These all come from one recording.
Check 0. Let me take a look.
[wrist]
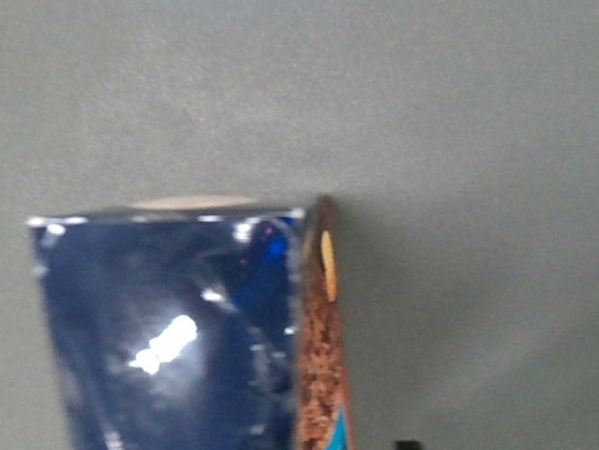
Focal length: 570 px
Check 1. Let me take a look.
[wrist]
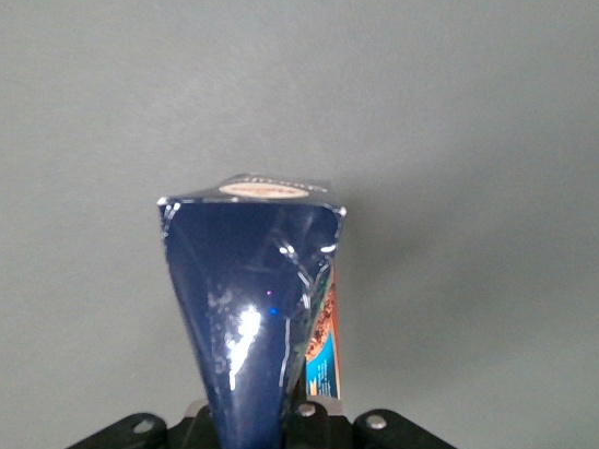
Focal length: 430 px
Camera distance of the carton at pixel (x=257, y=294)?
Looks like 11.1 centimeters.

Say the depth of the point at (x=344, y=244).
37.8 centimeters.

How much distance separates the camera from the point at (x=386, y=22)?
I'd say 34.4 centimeters.

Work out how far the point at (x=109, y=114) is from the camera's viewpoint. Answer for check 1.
It's about 35.8 centimeters away.

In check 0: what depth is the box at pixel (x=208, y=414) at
Somewhere near 8.7 centimeters.

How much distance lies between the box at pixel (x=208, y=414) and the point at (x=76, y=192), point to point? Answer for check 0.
Around 13.0 centimeters.

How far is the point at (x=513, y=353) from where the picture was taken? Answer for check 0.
Depth: 18.2 centimeters.

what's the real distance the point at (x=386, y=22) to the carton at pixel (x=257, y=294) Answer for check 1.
About 30.7 centimeters, straight-line.

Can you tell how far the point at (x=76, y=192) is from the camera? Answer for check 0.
The point at (x=76, y=192) sits about 19.4 centimeters away.

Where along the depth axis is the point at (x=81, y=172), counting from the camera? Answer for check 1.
It's about 36.7 centimeters away.

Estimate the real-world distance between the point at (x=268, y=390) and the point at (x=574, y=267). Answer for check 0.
~13.0 centimeters

